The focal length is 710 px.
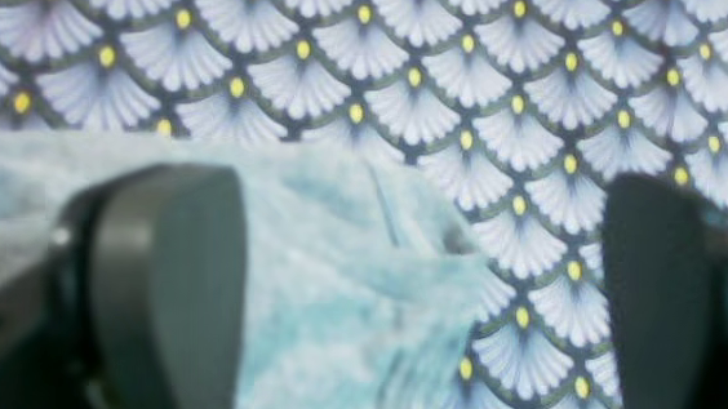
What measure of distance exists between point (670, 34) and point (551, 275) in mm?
113

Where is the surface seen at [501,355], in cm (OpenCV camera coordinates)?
(4.4, 4.8, 21.7)

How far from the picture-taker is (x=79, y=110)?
0.22 m

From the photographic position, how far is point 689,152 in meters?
0.25

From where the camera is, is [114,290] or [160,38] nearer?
[114,290]

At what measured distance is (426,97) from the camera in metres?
0.25

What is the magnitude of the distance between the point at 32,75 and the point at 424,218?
4.77 inches

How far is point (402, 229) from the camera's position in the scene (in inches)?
8.05

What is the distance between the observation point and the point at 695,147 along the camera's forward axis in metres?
0.25

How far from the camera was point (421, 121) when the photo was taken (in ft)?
0.80

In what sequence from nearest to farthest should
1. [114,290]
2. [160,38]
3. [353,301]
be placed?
[114,290], [353,301], [160,38]

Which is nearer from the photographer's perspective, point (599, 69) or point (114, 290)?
point (114, 290)

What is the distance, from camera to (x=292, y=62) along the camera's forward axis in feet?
0.79

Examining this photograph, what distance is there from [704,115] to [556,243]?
3.20 inches

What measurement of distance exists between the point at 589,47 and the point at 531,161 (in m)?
0.06

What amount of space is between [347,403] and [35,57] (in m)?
0.14

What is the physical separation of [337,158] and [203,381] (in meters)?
0.12

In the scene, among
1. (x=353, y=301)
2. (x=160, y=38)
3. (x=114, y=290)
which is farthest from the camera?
(x=160, y=38)

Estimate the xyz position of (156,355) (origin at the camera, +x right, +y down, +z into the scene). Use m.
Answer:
(-0.024, 0.018, 0.083)

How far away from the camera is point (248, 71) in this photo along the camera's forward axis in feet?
0.78

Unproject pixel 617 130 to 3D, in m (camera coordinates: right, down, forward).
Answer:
(0.093, -0.026, 0.254)

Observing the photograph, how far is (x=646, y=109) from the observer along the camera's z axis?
25.8 cm

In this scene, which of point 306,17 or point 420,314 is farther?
point 306,17
